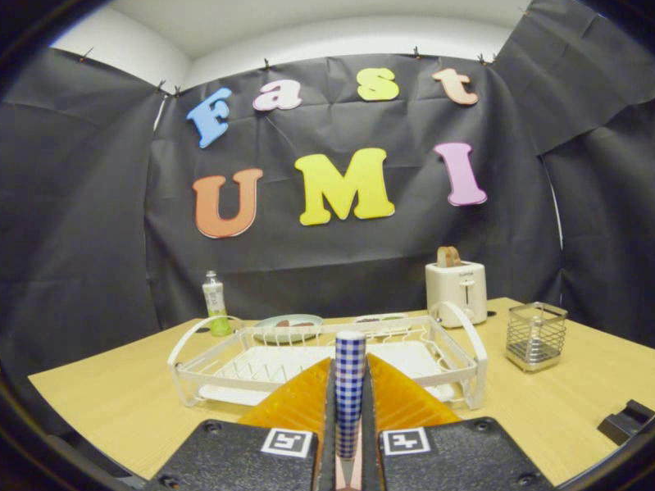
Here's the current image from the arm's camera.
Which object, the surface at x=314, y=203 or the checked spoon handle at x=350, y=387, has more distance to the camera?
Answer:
the surface at x=314, y=203
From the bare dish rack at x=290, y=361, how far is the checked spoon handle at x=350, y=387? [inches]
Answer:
16.1 in
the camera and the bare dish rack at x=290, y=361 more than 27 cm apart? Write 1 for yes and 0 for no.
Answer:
1
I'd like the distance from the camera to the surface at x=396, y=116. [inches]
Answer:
37.5 in
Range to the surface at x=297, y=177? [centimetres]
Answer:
96.4 cm
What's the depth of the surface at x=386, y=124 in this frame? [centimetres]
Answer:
95.3 cm
